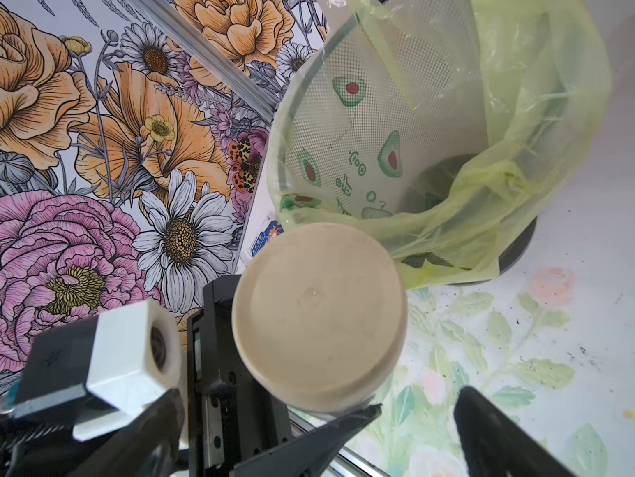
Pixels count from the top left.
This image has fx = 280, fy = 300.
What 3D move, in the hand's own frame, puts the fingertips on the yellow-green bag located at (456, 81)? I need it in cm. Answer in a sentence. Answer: The hand-frame displacement from the fingertips to the yellow-green bag located at (456, 81) is 14.6 centimeters to the right, 9.9 centimeters up and 27.9 centimeters forward.
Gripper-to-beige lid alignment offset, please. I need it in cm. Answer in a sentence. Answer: 0.1 centimeters to the left and 1.2 centimeters up should do it.
